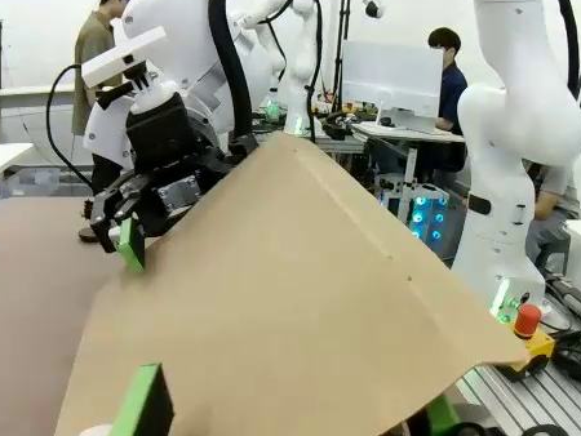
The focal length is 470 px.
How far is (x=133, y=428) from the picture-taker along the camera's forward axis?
11.0cm

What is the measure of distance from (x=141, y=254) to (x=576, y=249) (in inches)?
97.79

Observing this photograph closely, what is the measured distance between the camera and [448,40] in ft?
8.70

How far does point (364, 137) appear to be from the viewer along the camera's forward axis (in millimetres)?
2333

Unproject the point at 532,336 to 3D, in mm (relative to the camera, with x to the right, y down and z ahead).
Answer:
(356, 169, 608)

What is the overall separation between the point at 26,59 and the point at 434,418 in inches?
153.71

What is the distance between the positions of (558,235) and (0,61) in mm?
3989

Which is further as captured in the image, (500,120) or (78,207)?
(78,207)

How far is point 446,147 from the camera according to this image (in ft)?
8.89

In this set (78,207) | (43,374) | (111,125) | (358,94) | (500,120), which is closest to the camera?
(43,374)

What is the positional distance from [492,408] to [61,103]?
126.35 inches

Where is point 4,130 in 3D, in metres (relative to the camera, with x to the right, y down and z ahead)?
(-2.065, -0.654, 2.919)

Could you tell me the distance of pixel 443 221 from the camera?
2.72 m

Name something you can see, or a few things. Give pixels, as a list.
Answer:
- flap lid (289, 308)

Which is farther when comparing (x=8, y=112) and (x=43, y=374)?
(x=8, y=112)

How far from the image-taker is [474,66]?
351.1 centimetres

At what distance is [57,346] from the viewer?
38.7 cm

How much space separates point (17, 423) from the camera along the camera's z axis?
0.29 m
